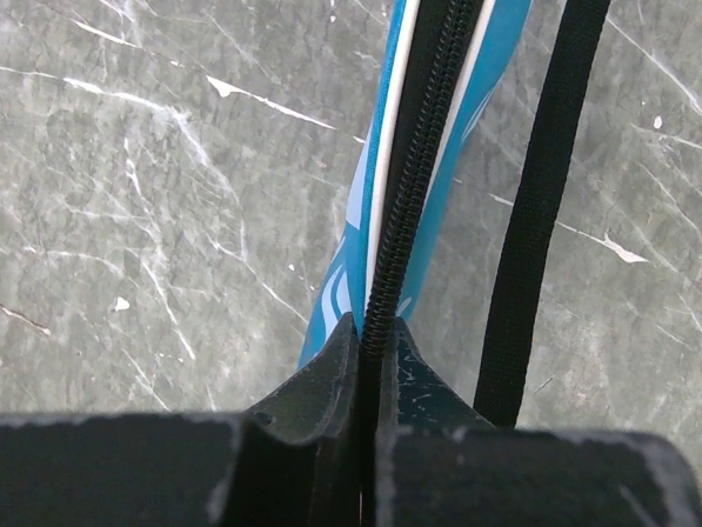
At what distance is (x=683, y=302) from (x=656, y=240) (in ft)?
0.147

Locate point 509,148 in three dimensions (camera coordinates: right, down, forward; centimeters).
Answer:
(10.6, -7.7, 33.0)

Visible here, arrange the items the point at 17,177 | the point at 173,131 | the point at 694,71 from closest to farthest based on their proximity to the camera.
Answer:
the point at 694,71 < the point at 173,131 < the point at 17,177

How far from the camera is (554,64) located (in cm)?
32.0

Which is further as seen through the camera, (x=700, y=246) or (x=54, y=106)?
(x=54, y=106)

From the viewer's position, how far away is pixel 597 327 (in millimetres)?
325

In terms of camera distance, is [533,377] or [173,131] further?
[173,131]

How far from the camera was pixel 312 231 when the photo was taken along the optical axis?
36.3 centimetres

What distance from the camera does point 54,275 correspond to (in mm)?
409

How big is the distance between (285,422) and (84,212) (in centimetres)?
38.2

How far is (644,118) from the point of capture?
0.310 meters

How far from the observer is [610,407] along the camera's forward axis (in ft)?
1.069

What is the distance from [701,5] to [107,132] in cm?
41.6

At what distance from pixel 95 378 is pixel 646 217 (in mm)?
416

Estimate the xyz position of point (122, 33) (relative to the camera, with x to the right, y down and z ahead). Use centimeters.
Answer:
(-16.4, -16.7, 38.4)

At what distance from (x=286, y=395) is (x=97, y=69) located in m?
0.386

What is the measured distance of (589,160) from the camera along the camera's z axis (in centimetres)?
31.9

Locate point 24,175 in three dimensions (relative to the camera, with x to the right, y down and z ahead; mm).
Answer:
(-247, -67, 409)

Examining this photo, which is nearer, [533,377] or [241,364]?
[533,377]

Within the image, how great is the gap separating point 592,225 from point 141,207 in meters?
0.320

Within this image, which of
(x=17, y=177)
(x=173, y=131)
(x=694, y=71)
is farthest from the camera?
(x=17, y=177)

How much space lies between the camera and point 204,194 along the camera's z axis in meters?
0.379

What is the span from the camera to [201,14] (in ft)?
1.216
